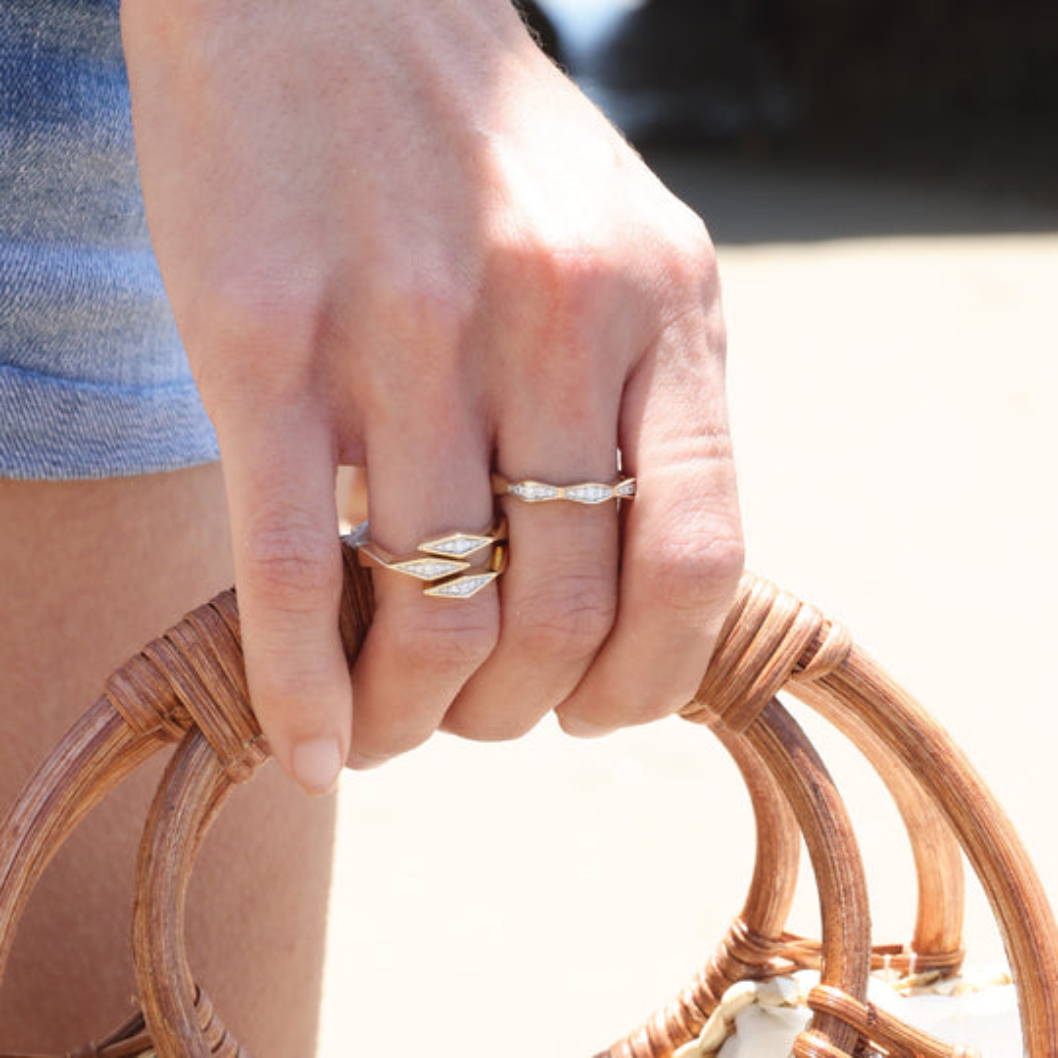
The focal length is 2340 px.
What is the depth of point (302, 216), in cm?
33.2
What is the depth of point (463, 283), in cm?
33.2
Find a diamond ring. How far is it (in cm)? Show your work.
Pixel: (445, 561)
Edge pixels: (359, 559), (506, 559)
Apparent size = 506 - 359 = 147 px
Actual size ≈ 2.1 cm
Depth = focal length * actual size / apparent size = 2340 * 2.1 / 147 = 33.4 cm
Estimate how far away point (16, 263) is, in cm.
41.4
